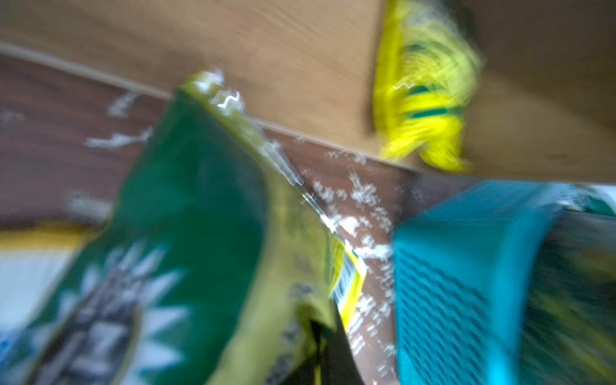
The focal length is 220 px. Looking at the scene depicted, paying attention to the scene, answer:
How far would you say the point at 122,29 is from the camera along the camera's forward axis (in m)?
0.089

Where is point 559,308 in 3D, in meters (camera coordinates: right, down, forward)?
(0.143, 0.064, 0.123)

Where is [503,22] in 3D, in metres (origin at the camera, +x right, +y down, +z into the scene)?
(0.158, -0.127, 0.175)

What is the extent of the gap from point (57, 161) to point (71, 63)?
0.040m

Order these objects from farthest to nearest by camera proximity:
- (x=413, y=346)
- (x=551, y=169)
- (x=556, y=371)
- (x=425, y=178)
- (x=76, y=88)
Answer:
(x=425, y=178), (x=413, y=346), (x=551, y=169), (x=556, y=371), (x=76, y=88)

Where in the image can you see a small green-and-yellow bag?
(206, 233)

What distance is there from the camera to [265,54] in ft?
0.398

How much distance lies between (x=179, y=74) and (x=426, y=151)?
6.83 inches

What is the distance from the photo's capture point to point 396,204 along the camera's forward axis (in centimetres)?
23.0

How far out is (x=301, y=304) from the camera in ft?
0.211

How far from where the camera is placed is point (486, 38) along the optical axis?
0.606 ft

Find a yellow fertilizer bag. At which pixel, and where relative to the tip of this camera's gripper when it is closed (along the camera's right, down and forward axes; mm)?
(424, 100), offset (75, -105, 46)

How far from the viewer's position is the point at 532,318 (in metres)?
0.129

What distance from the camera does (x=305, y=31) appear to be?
0.132m

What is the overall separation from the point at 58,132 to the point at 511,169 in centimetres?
29.0

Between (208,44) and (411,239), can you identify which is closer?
(208,44)

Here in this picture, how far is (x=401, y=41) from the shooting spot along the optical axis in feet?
0.483

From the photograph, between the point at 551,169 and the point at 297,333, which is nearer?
the point at 297,333
